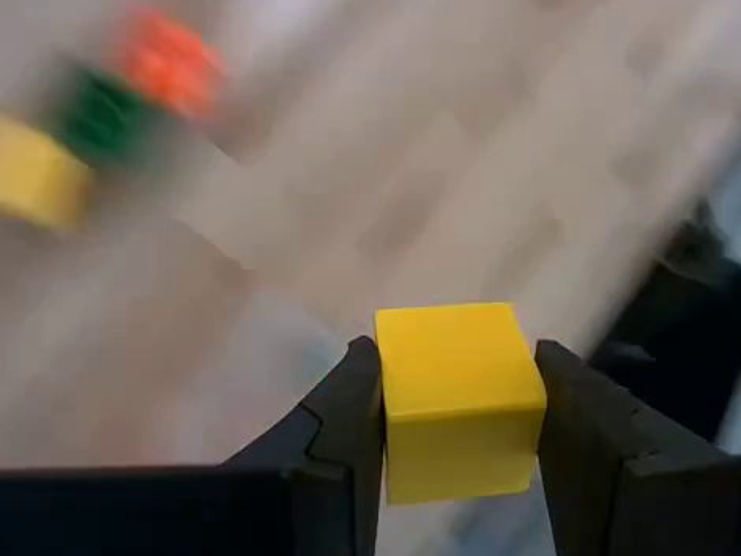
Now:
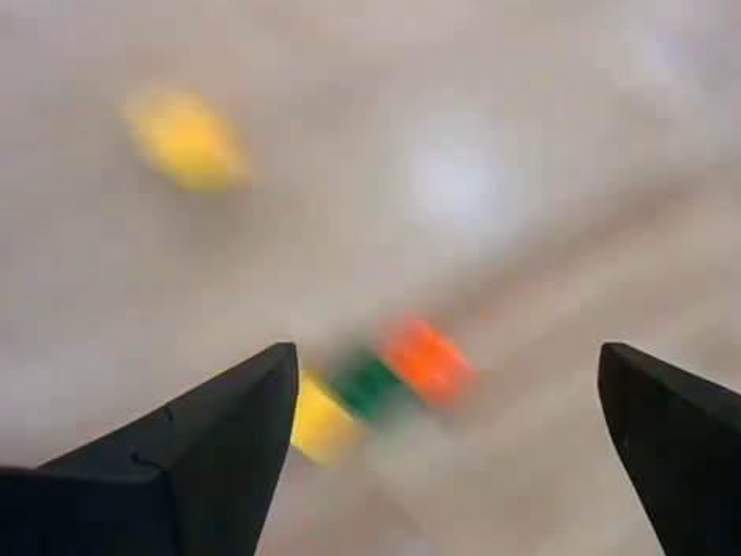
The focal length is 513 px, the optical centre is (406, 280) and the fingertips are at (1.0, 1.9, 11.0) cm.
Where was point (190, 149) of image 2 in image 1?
out of view
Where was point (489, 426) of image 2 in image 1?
[271, 136]
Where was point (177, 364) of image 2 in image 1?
out of view
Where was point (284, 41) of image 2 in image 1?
out of view
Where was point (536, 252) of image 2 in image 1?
out of view
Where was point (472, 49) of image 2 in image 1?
out of view
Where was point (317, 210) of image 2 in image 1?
out of view
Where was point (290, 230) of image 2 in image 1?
out of view
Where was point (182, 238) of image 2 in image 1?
out of view
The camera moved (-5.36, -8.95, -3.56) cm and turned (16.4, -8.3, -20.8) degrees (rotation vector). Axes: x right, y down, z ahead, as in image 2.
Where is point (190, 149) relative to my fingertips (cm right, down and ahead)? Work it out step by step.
In image 1: out of view, so can't triangulate
Depth ≈ 25.5 cm
Right of the camera = (x − centre x) × depth / focal length = (190 − 406) × 25.5 / 513 = -10.7 cm
Down from the camera = (y − centre y) × depth / focal length = (149 − 280) × 25.5 / 513 = -6.5 cm
From the fingertips = (right, down, depth) − fingertips = (-10.7, -6.5, 25.5) − (1.0, 1.9, 11.0) = (-11.7, -8.4, 14.5) cm
Between the fingers? no
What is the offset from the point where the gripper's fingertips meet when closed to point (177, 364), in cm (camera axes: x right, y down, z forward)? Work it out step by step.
In image 1: out of view, so can't triangulate
Depth ≈ 27.0 cm
Right of the camera ≈ -12.2 cm
Down from the camera ≈ 4.5 cm
From the fingertips = (right, down, depth) − fingertips = (-12.2, 4.5, 27.0) − (1.0, 1.9, 11.0) = (-13.2, 2.6, 16.0) cm
Between the fingers? no
